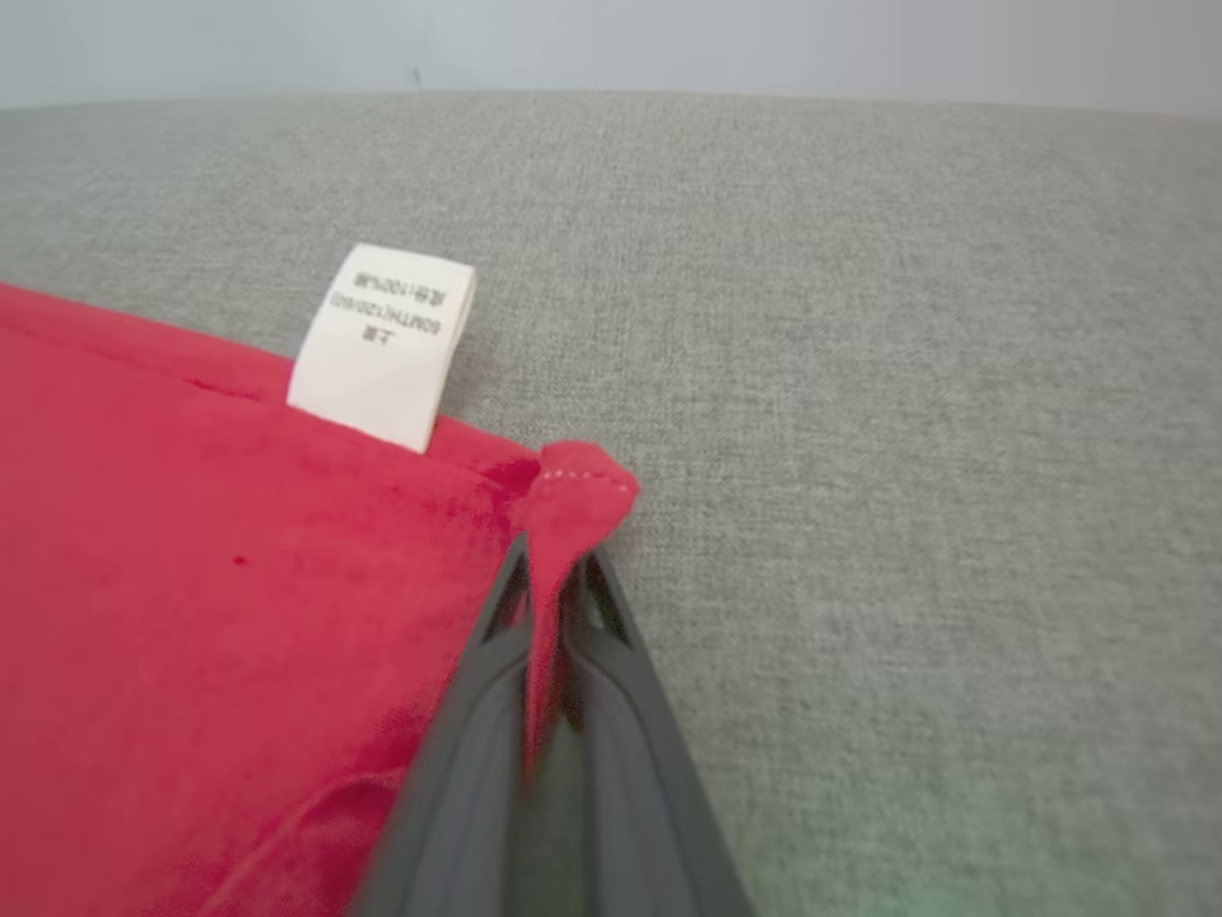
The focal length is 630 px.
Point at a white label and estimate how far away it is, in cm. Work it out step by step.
Position in the image: (383, 344)
Opposite edges: (354, 427), (409, 251)
Apparent size = √((409 - 354)² + (427 - 251)²) = 184 px
Actual size ≈ 3.2 cm
Depth = focal length · actual size / apparent size = 630 · 3.2 / 184 = 11.0 cm
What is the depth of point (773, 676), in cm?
8.7
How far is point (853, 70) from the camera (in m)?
0.421
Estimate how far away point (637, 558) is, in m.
0.098
